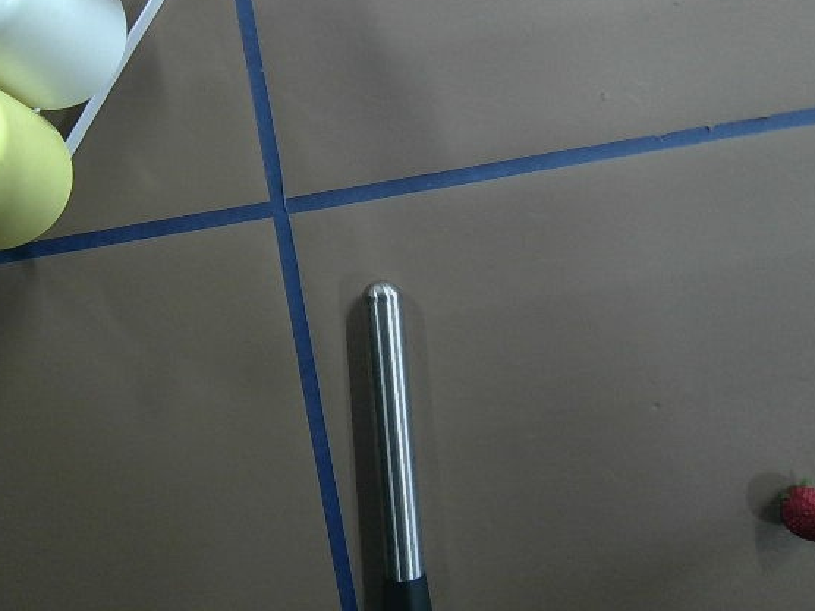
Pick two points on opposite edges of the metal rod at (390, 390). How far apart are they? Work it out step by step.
True size ≈ 17.4 cm
Edge pixels: (382, 281), (405, 581)
Apparent size = sqrt((405 - 382)^2 + (581 - 281)^2) = 301 px
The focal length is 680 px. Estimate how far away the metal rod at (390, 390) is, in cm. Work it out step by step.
Depth = focal length * true size / apparent size = 680 * 17.4 / 301 = 39.3 cm
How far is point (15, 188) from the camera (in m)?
0.283
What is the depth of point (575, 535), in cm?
41.6
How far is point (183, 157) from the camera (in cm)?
41.2
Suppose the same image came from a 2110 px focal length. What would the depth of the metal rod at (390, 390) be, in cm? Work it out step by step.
Depth = focal length * true size / apparent size = 2110 * 17.4 / 301 = 122.0 cm
